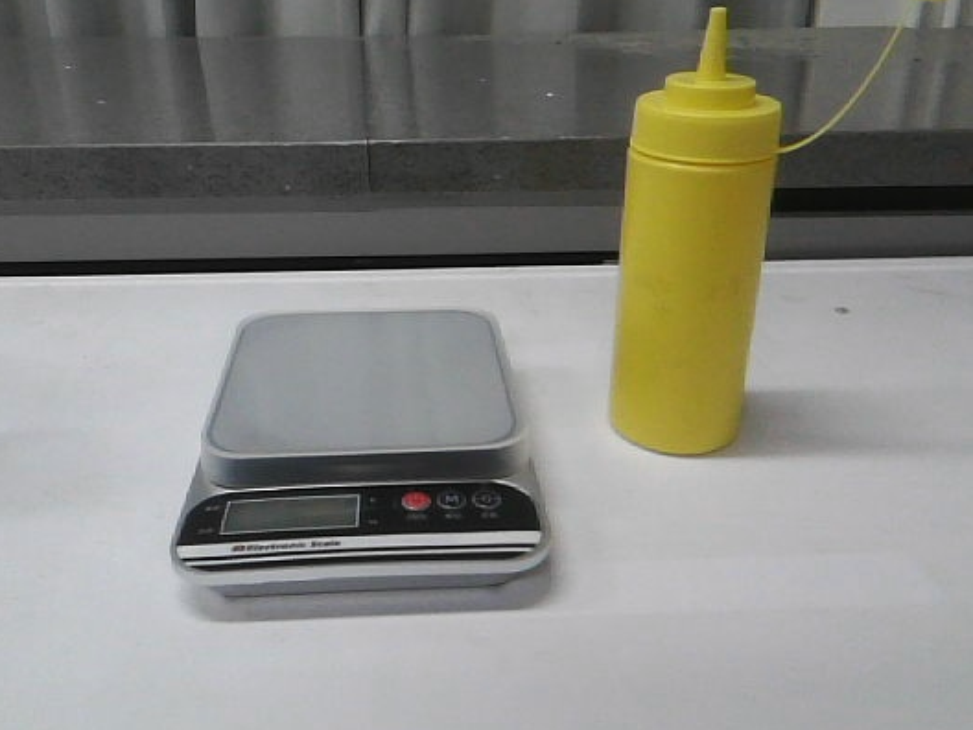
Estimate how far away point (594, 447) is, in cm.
43.9
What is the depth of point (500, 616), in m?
0.336
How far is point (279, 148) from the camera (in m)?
0.626
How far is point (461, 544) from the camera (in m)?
0.344
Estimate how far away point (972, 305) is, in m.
0.582
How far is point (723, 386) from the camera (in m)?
0.422
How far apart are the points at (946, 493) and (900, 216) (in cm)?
33.6
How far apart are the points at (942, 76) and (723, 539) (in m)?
1.099
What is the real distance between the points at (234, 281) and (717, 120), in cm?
37.5
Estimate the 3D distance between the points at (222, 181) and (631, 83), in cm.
83.9
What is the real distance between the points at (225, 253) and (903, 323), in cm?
46.0
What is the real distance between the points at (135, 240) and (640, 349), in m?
0.407
